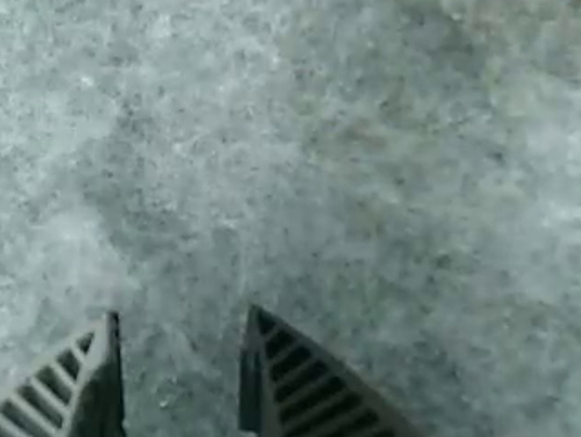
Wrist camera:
Does the gap between the lens and the point at (277,139) exceed 8 centimetres? True or false? Answer: True.
Camera-to-point at (377,326) range? Use centimetres. Answer: ~15.6 centimetres.
Could you estimate how far the point at (461,279) is from the camera? Use centimetres. Answer: ~15.7 centimetres.
Find out if the point at (498,434) is farther than 9 centimetres from the camera
True or false? Answer: True.
Would you say the point at (388,31) sits under 30 centimetres away from the camera? True or false? Answer: True.
